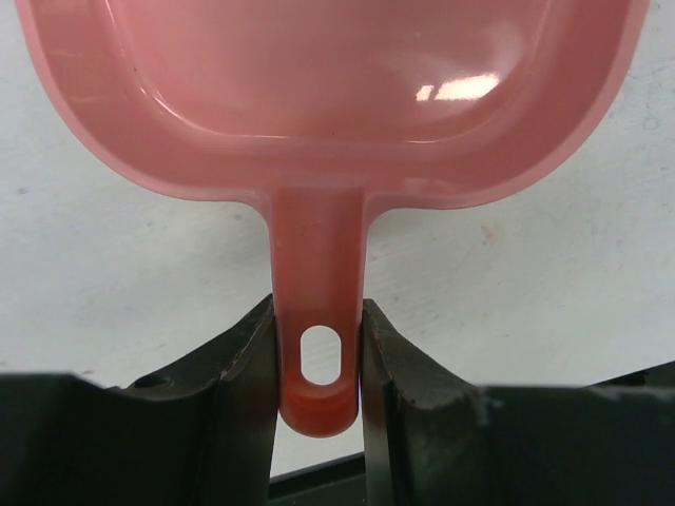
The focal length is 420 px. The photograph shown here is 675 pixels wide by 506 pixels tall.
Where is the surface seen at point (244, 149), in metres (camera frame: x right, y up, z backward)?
(-0.028, 0.034, -0.128)

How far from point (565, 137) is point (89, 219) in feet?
0.565

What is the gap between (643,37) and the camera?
150 millimetres

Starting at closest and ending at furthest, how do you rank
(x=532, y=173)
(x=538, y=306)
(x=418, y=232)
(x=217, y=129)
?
(x=532, y=173) < (x=217, y=129) < (x=418, y=232) < (x=538, y=306)

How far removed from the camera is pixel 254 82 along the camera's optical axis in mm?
123

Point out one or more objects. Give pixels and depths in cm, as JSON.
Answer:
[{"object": "pink dustpan", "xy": [338, 95], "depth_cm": 12.5}]

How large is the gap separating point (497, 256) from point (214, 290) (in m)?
0.132

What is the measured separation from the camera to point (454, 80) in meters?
0.123

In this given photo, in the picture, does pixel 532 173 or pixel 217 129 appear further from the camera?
pixel 217 129

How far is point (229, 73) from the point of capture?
4.80 inches

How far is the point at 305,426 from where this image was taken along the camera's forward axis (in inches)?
5.18

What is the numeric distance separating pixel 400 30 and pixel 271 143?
0.163ft

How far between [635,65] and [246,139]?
0.485ft

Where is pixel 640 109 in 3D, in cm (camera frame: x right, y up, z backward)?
(12.2, 5.9, -16.3)

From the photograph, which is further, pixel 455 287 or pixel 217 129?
pixel 455 287

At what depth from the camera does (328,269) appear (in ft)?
0.385

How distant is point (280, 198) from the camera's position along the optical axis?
11.2 centimetres

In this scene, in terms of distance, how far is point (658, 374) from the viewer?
0.246 metres
